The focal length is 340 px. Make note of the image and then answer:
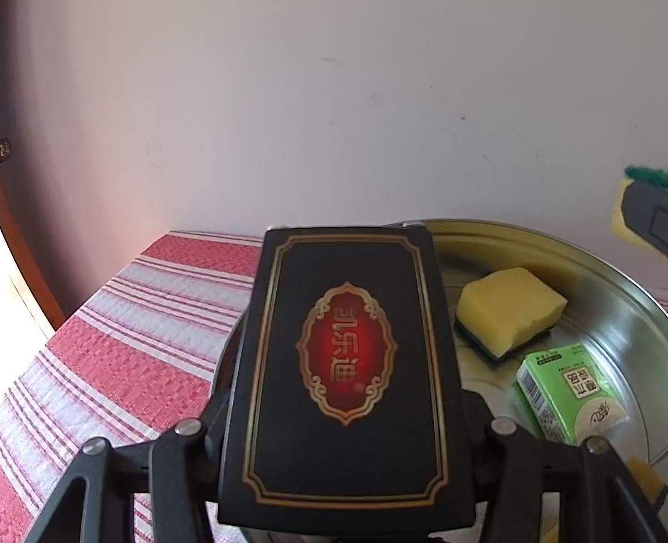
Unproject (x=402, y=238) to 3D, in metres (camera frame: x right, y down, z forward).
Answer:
(0.023, -0.011, 0.114)

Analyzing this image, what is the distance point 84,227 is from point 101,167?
187 mm

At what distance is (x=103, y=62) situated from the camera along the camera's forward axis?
365mm

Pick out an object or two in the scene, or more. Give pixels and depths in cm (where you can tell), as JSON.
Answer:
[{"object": "round shiny metal tray", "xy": [648, 317]}, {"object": "small green paper carton", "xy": [570, 397], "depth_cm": 14.6}, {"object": "red oval emblem", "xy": [347, 378], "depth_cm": 8.3}]

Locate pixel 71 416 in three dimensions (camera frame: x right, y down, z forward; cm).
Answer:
(-21.1, 11.4, 19.3)

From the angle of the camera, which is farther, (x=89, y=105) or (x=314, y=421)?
(x=89, y=105)

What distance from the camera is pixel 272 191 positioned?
423 millimetres

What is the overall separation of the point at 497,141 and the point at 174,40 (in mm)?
415

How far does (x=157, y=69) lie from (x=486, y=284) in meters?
0.479

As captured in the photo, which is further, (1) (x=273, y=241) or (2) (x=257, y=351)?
(1) (x=273, y=241)

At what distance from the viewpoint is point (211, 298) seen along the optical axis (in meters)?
0.319

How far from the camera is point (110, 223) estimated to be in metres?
0.555

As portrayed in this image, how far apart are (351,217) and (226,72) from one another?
0.789 feet

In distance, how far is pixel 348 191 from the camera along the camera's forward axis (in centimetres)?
38.6

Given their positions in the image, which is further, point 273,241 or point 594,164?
point 594,164

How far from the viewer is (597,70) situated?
204mm

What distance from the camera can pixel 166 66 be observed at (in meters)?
0.361

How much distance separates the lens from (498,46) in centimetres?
23.7
